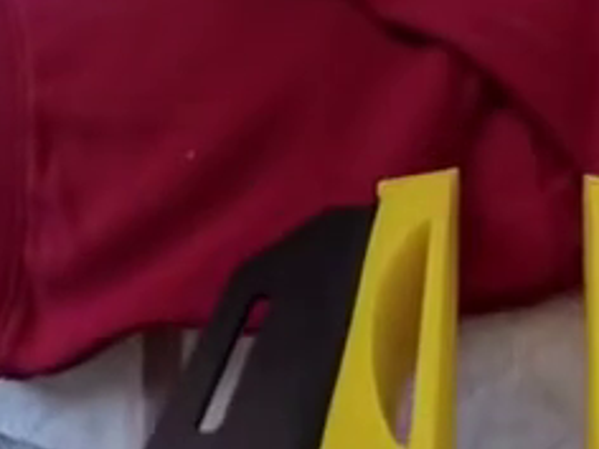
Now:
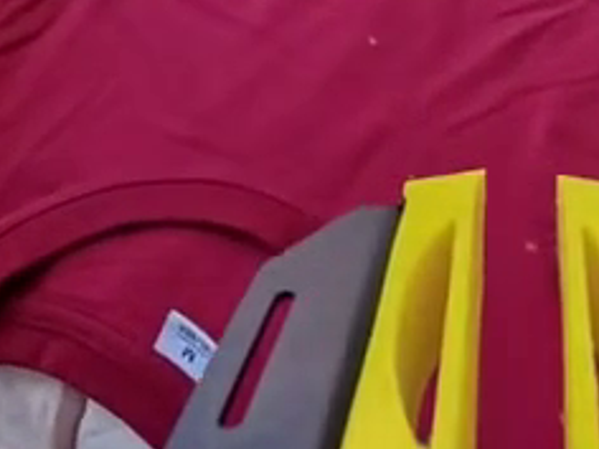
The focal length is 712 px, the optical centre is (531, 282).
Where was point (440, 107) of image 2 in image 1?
out of view
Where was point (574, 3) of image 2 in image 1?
out of view
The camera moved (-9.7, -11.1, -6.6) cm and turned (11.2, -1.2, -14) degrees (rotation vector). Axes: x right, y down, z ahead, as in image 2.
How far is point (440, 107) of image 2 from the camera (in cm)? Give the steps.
Same point in image 1: out of view, so can't triangulate
Depth by eye ≈ 37.1 cm
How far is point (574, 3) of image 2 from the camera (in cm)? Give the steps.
Same point in image 1: out of view, so can't triangulate
Depth by eye ≈ 47.7 cm
